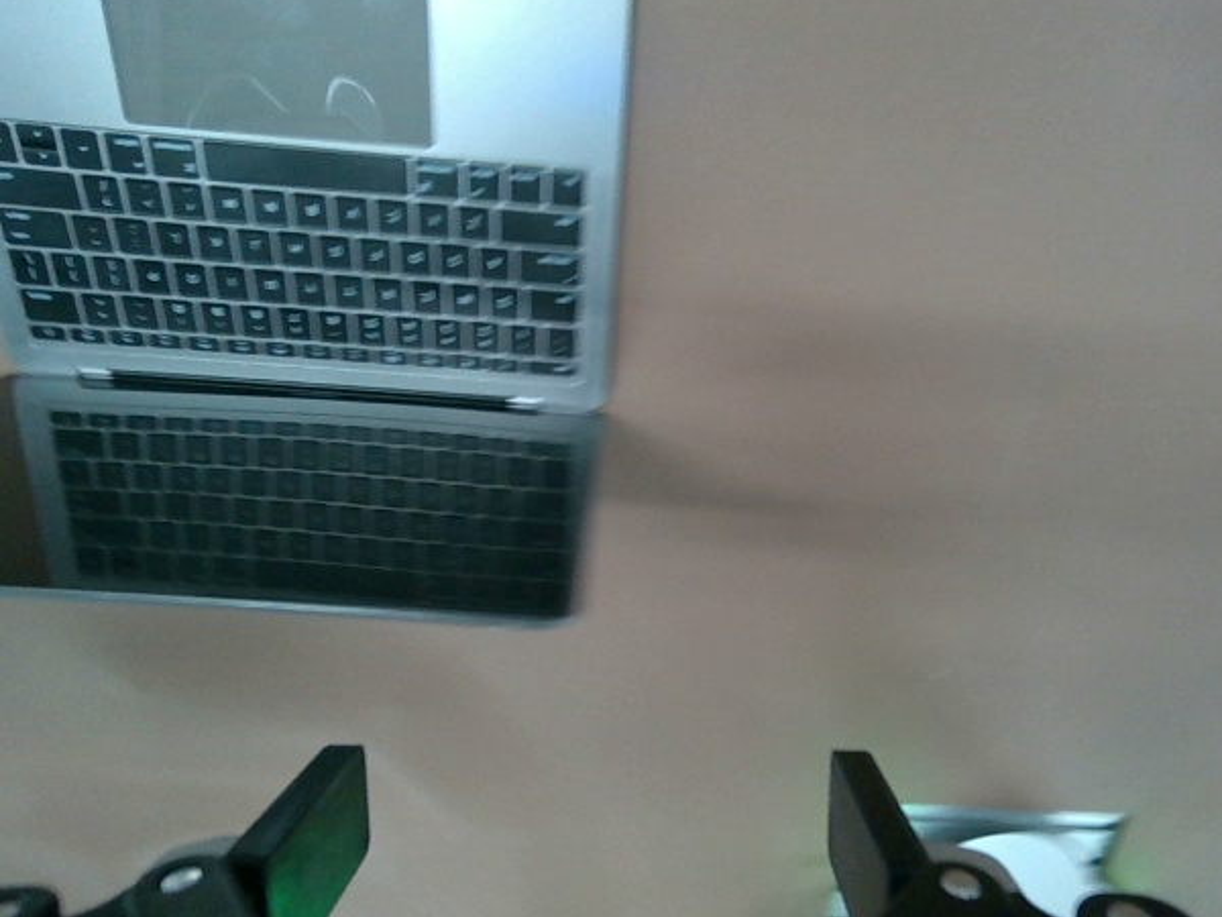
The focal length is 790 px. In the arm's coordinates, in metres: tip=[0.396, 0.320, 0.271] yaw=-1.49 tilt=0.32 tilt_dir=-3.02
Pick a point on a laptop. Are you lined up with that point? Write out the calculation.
Laptop: at (351, 190)
Spot straight below the gripper: (622, 370)
Error right in the image: about -0.125 m
Error up in the image: about 0.093 m
Image right, in the arm's axes = (cos(yaw), sin(yaw)) = (cos(-1.49), sin(-1.49)) = (0.081, -0.997)
Image up, in the arm's axes = (-sin(yaw), cos(yaw)) = (0.997, 0.081)
Move = error right * image right + error up * image up = -0.125 * (0.081, -0.997) + 0.093 * (0.997, 0.081) = (0.083, 0.132) m
Goal = tip + move = (0.396, 0.320) + (0.083, 0.132) = (0.479, 0.452) m
Length of the move = sqrt(0.083^2 + 0.132^2) = 0.156 m
Lined up (within 0.02 m)? 0.156 >= 0.02, so no
